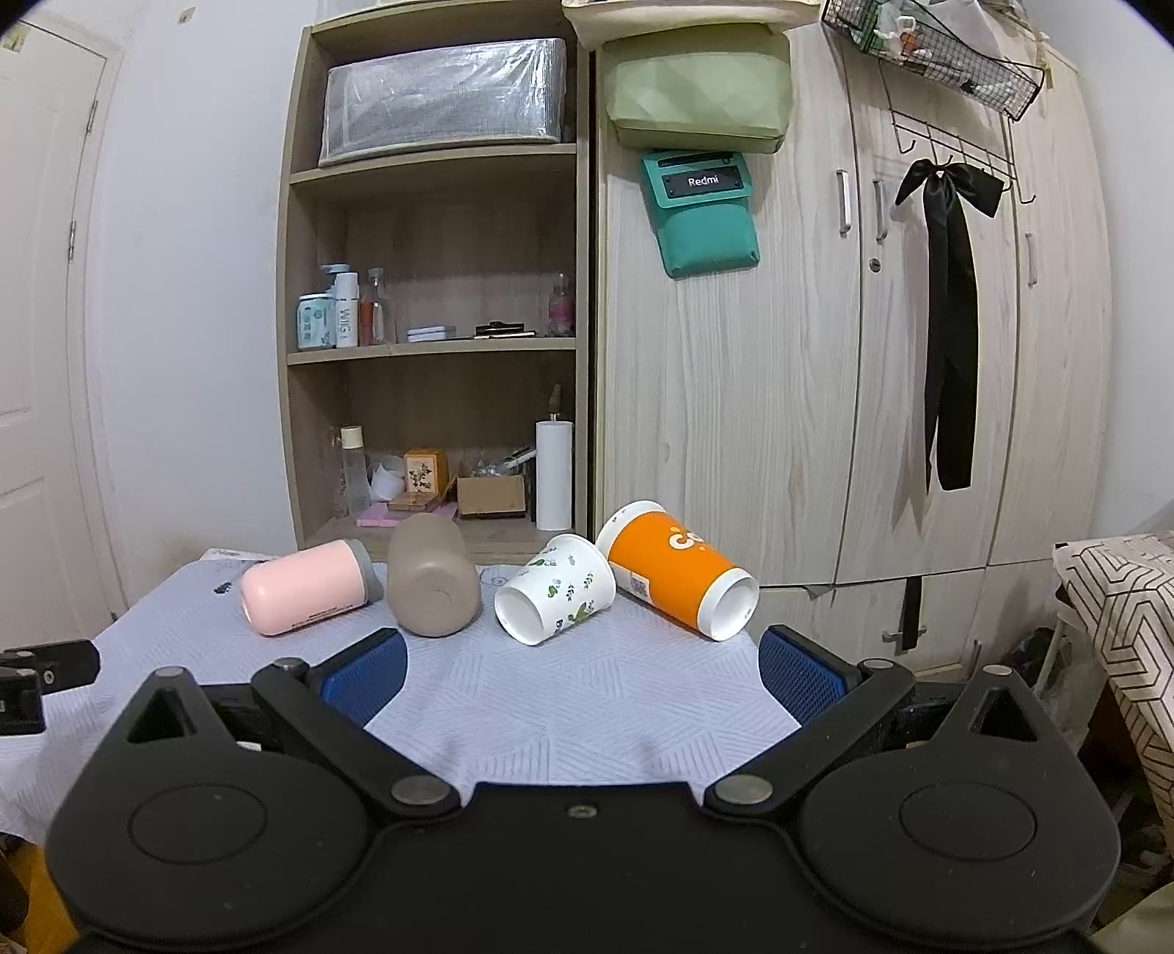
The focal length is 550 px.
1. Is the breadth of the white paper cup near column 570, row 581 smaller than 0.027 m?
no
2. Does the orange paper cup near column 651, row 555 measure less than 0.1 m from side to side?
yes
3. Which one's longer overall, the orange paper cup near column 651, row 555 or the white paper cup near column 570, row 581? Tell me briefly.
Going with the orange paper cup.
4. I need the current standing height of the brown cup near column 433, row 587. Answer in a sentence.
It's 0.070 m tall.
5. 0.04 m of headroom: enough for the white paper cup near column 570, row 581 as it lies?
no
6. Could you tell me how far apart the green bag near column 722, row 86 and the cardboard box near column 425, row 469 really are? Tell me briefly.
roughly 0.806 m
